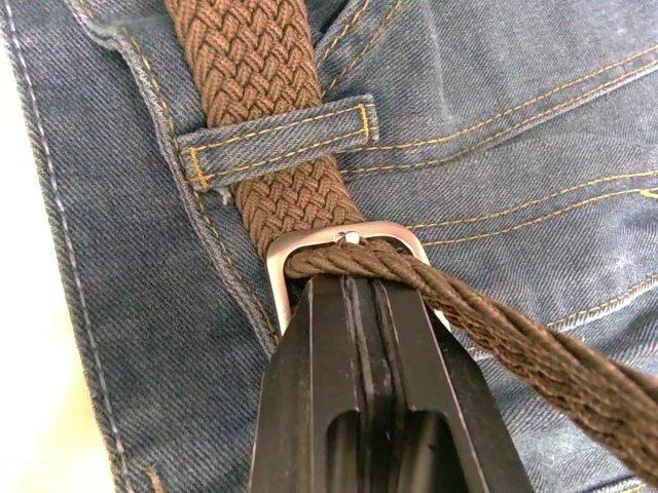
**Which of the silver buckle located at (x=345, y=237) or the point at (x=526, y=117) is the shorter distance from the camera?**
silver buckle located at (x=345, y=237)

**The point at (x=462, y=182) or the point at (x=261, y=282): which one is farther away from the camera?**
point at (x=462, y=182)

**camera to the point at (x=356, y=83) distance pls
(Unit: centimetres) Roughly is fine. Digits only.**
11

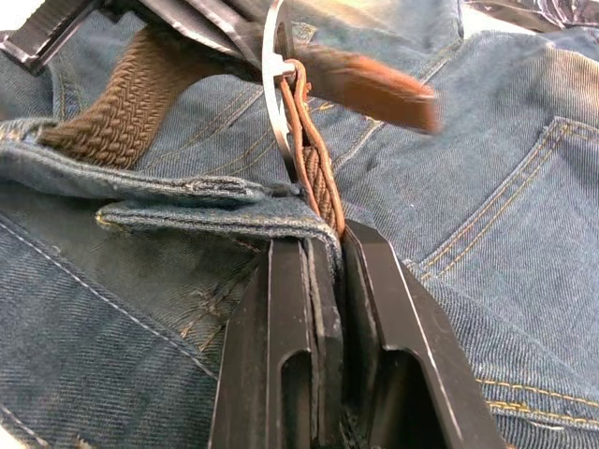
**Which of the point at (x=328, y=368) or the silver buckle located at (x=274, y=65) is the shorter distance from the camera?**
point at (x=328, y=368)

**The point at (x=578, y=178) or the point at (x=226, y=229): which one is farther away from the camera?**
point at (x=578, y=178)

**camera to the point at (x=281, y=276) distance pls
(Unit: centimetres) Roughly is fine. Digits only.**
7

